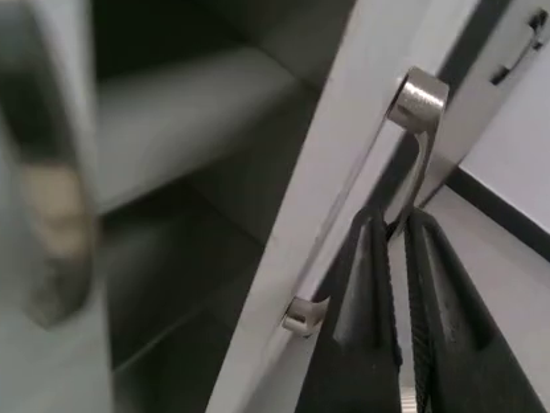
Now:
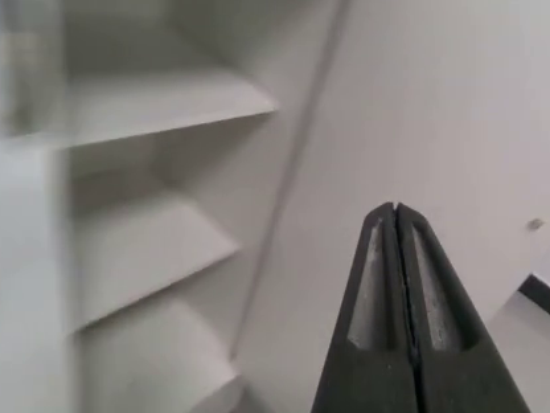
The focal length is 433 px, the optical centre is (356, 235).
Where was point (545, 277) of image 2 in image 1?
out of view
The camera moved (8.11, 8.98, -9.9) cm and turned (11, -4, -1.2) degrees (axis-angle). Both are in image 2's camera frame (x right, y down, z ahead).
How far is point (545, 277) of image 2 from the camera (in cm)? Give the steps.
In image 1: out of view, so can't triangulate
Depth by eye ≈ 115.8 cm
